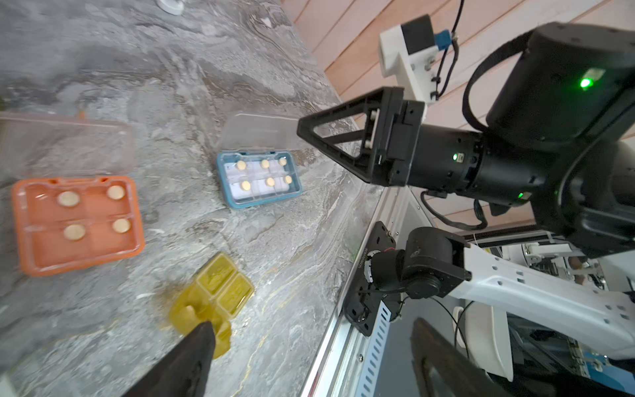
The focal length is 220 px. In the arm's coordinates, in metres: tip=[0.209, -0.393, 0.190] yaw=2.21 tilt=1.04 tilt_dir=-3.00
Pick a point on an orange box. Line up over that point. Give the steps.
Orange box: at (51, 254)
Spot straight below the gripper: (205, 314)
Offset right in the picture ≈ -0.110 m
Offset up in the picture ≈ 0.041 m
Picture right, in the arm's axes = (cos(yaw), sin(yaw)) = (cos(2.21), sin(2.21)) = (-0.597, 0.803)
Picture up, in the arm's axes = (-sin(yaw), cos(yaw)) = (-0.803, -0.597)
Move = offset right × picture right + offset up × picture up = -0.110 × (-0.597, 0.803) + 0.041 × (-0.803, -0.597) = (0.033, -0.113) m
Goal = tip + move = (0.209, -0.393) + (0.033, -0.113) = (0.242, -0.506) m
Length of the move = √(0.033² + (-0.113)²) = 0.118 m
Already lined up (within 0.02 m)? 0.118 ≥ 0.02, so no
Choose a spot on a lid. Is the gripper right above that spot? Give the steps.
Lid: at (49, 146)
Spot straight below the gripper: (205, 314)
Offset right in the picture ≈ -0.137 m
Offset up in the picture ≈ 0.121 m
Picture right, in the arm's axes = (cos(yaw), sin(yaw)) = (cos(2.21), sin(2.21)) = (-0.597, 0.803)
Picture up, in the arm's axes = (-sin(yaw), cos(yaw)) = (-0.803, -0.597)
Move = offset right × picture right + offset up × picture up = -0.137 × (-0.597, 0.803) + 0.121 × (-0.803, -0.597) = (-0.015, -0.182) m
Goal = tip + move = (0.209, -0.393) + (-0.015, -0.182) = (0.194, -0.575) m
Length of the move = √((-0.015)² + (-0.182)²) = 0.183 m
Lined up (within 0.02 m)? 0.183 ≥ 0.02, so no
